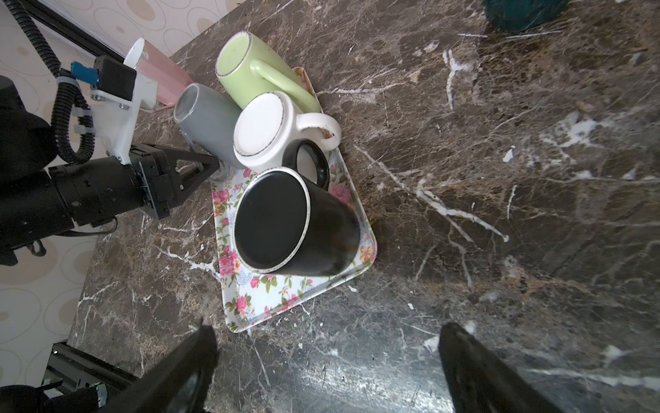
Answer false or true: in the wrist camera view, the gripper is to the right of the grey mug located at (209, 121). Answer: true
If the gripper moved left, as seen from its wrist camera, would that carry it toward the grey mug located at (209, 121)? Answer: yes
